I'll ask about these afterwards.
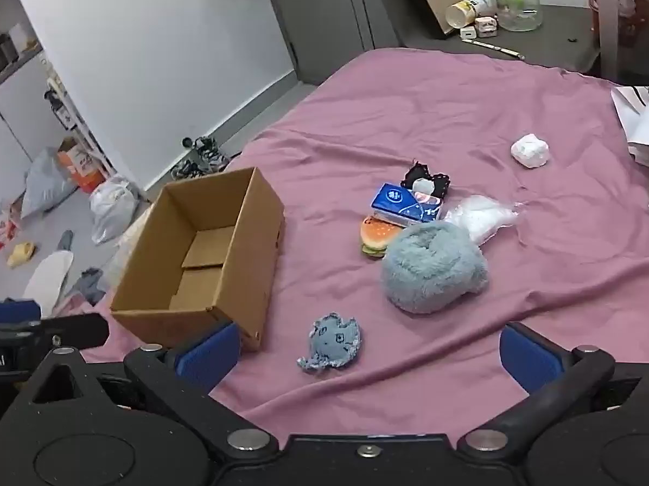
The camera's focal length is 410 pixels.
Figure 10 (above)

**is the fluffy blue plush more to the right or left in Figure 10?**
right

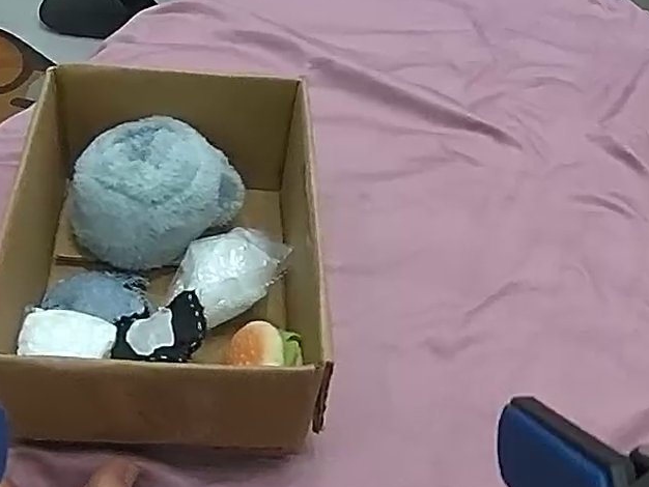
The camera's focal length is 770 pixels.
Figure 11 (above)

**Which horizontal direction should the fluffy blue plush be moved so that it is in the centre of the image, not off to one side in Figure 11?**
right

